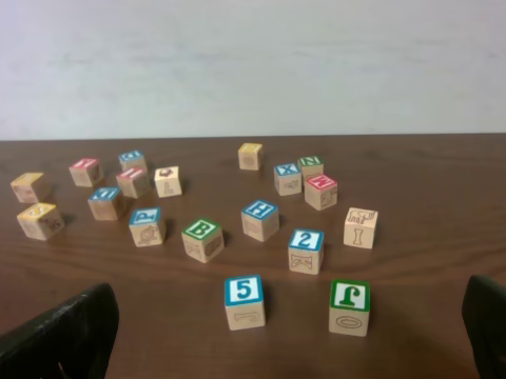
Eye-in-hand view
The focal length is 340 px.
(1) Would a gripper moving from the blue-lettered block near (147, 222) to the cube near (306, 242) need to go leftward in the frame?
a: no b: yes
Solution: a
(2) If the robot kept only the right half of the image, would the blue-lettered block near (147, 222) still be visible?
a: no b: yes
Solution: a
